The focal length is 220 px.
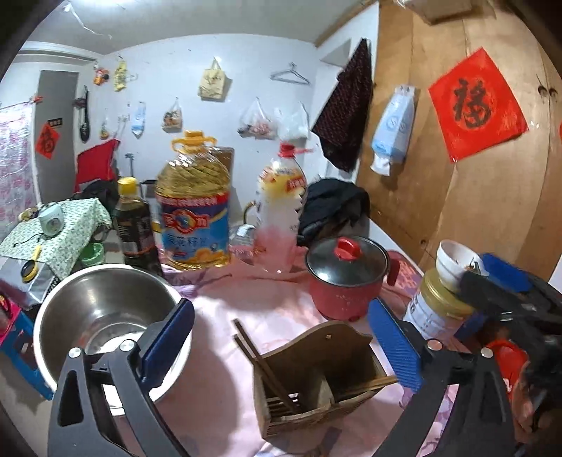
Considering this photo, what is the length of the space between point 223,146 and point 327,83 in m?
1.286

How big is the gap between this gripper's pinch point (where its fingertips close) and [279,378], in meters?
0.139

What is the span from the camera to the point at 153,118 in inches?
71.90

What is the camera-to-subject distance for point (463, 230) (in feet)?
1.588

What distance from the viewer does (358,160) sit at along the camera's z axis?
3.692 ft

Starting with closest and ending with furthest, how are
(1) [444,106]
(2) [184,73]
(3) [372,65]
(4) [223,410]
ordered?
(4) [223,410], (1) [444,106], (3) [372,65], (2) [184,73]

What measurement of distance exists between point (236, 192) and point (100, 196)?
1.559 metres

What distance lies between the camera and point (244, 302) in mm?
451

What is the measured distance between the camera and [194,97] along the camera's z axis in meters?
1.816

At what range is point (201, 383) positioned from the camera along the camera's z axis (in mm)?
276

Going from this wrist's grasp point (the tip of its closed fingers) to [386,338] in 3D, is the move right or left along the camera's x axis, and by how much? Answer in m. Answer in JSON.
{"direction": "right", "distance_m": 0.051}

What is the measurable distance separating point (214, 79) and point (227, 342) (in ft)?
7.430

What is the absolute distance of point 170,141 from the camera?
6.591 ft

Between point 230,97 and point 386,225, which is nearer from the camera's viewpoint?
point 386,225

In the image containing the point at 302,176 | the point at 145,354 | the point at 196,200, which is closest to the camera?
the point at 145,354

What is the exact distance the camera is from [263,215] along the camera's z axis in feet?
1.457

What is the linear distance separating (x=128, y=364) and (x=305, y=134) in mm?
2410

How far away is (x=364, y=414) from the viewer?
0.249 metres

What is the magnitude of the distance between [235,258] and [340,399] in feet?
1.332

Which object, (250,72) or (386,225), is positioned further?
(250,72)

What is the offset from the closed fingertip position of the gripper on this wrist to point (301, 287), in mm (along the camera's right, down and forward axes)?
(46, 79, 374)

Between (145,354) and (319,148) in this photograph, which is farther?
(319,148)

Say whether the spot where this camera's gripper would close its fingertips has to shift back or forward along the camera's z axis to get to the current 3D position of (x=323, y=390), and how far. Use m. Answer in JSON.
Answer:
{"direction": "forward", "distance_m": 0.055}

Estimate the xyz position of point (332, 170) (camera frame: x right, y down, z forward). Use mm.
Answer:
(378, -517, 1537)

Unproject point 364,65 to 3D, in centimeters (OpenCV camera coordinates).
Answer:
(45.4, -95.6, 84.1)

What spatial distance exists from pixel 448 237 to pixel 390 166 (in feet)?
1.280

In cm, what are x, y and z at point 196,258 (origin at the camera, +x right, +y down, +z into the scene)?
(-18.6, 4.1, 44.4)
